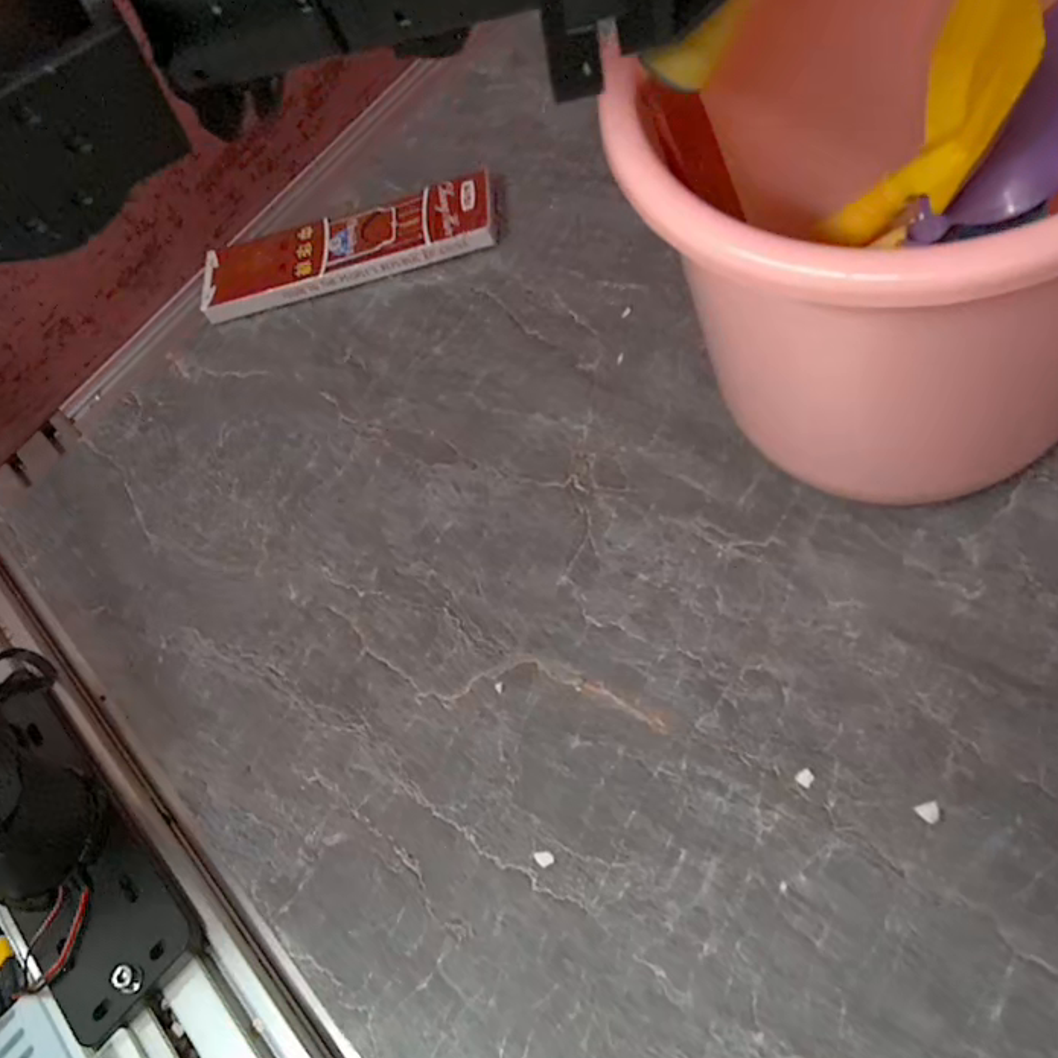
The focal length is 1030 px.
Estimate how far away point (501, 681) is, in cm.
49.0
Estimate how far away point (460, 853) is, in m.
0.46
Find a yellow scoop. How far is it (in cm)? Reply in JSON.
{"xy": [987, 50], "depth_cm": 37.3}
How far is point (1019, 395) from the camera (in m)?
0.38
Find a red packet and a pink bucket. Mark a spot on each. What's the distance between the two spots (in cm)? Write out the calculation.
Red packet: at (337, 253), depth ≈ 63.0 cm
Pink bucket: at (905, 367), depth ≈ 34.9 cm
Offset in the image plane ≈ 26.7 cm
Depth offset = 63.0 - 34.9 = 28.1 cm
Distance = √(offset in the image plane² + depth offset²) = √(26.7² + 28.1²) = 38.8 cm
